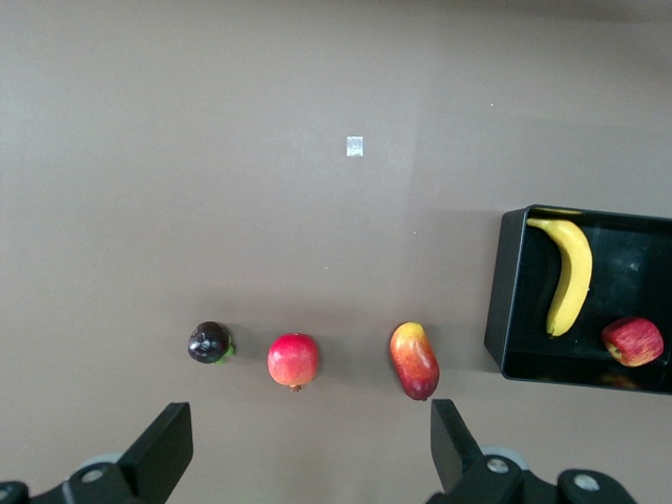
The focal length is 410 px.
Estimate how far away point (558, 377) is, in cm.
57.7
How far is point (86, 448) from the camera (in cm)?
67.9
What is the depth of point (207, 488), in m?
0.685
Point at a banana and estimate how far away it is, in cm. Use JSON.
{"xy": [570, 294], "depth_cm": 60.3}
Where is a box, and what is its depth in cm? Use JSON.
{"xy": [631, 246], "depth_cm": 63.2}
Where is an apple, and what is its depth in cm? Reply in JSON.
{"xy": [633, 340], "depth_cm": 58.9}
